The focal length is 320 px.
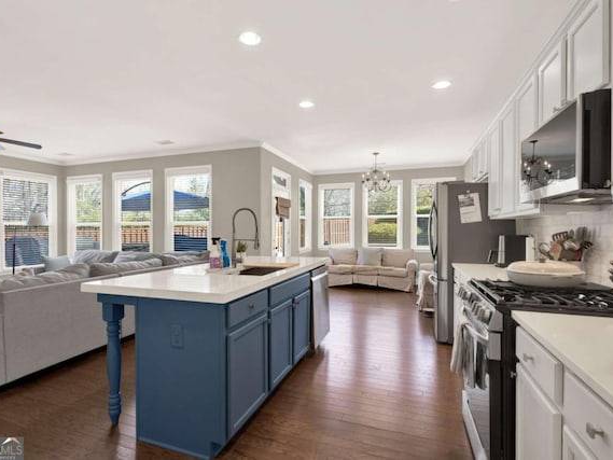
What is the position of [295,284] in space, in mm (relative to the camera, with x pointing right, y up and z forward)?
(-94, -472, 2756)

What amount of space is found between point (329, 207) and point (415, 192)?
6.67 feet

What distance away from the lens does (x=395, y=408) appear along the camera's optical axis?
90.6 inches

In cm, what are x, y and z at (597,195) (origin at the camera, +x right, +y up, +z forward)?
(153, 18, 172)

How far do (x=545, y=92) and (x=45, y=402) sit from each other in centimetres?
424

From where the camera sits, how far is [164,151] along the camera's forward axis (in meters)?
5.72

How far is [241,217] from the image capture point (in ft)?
17.5

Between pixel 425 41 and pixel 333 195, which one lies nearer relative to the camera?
pixel 425 41

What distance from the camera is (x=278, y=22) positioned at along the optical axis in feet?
7.12

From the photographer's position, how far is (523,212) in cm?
263

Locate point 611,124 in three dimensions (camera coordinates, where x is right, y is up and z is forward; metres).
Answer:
(1.35, 0.47, 1.46)

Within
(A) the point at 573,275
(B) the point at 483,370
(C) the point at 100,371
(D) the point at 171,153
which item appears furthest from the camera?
(D) the point at 171,153

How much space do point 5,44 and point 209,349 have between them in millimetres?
2782

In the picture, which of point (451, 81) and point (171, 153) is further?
point (171, 153)

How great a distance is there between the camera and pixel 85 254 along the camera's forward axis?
5801 mm

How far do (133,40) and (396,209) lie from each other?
20.2ft

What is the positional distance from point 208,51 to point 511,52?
2361mm

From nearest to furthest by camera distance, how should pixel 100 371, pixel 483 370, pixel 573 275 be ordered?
pixel 483 370
pixel 573 275
pixel 100 371

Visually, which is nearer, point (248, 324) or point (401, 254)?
point (248, 324)

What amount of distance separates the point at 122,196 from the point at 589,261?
694cm

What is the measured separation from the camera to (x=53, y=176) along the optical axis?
6.42 metres

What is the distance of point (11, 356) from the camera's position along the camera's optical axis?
2.46 metres

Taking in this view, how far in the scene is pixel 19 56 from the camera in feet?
8.40
